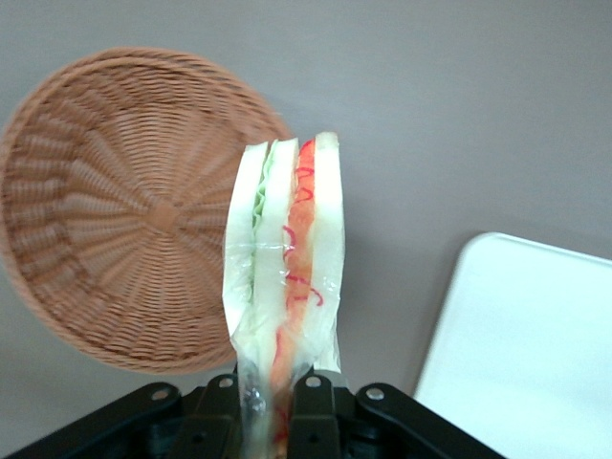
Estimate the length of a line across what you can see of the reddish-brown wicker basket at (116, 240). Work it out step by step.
Actual span: about 28.5 cm
Opposite edges: (88, 354), (169, 51)
Span in the image = sqrt((169 - 88)^2 + (354 - 51)^2) = 314 px
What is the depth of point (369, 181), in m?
0.372
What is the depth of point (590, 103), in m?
0.355
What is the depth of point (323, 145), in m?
0.170
